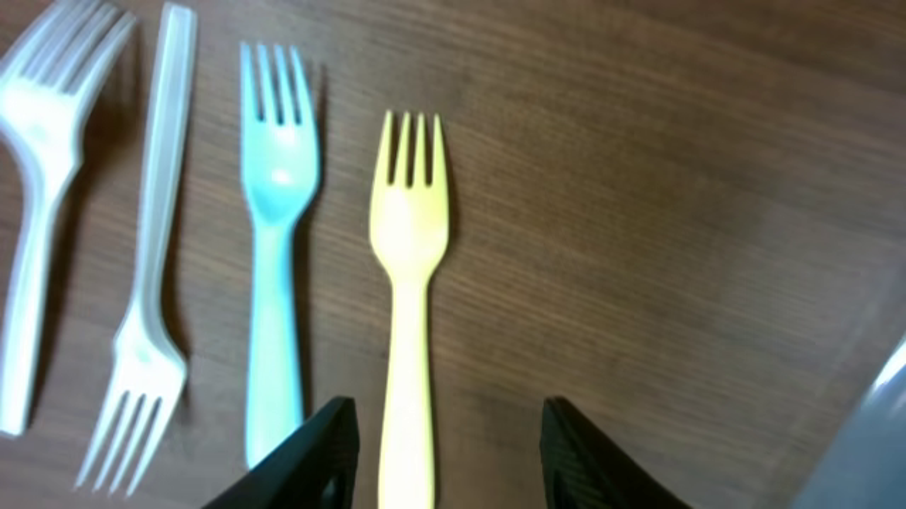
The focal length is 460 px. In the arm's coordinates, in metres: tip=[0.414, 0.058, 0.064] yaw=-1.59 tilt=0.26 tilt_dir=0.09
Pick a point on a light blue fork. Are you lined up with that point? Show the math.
Light blue fork: at (281, 174)
Going straight down, the gripper lands at: (457, 309)
Offset right in the image ≈ -0.060 m
Offset up in the image ≈ 0.048 m
Image right, in the arm's axes = (cos(yaw), sin(yaw)) = (cos(-1.59), sin(-1.59)) = (-0.019, -1.000)
Image up, in the arm's axes = (-sin(yaw), cos(yaw)) = (1.000, -0.019)
Move = offset right × image right + offset up × image up = -0.060 × (-0.019, -1.000) + 0.048 × (1.000, -0.019) = (0.049, 0.059) m
New position = tip + move = (0.414, 0.058) + (0.049, 0.059) = (0.463, 0.117) m
Distance to move = √(0.049² + 0.059²) = 0.077 m
Lined up (within 0.02 m)? 0.077 ≥ 0.02, so no
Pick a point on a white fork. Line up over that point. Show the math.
White fork: at (58, 62)
Going straight down, the gripper lands at: (457, 309)
Offset right in the image ≈ -0.124 m
Offset up in the image ≈ 0.082 m
Image right, in the arm's axes = (cos(yaw), sin(yaw)) = (cos(-1.59), sin(-1.59)) = (-0.019, -1.000)
Image up, in the arm's axes = (-sin(yaw), cos(yaw)) = (1.000, -0.019)
Move = offset right × image right + offset up × image up = -0.124 × (-0.019, -1.000) + 0.082 × (1.000, -0.019) = (0.084, 0.122) m
New position = tip + move = (0.414, 0.058) + (0.084, 0.122) = (0.498, 0.180) m
Distance to move = √(0.084² + 0.122²) = 0.148 m
Lined up already (within 0.02 m)? 0.148 ≥ 0.02, so no
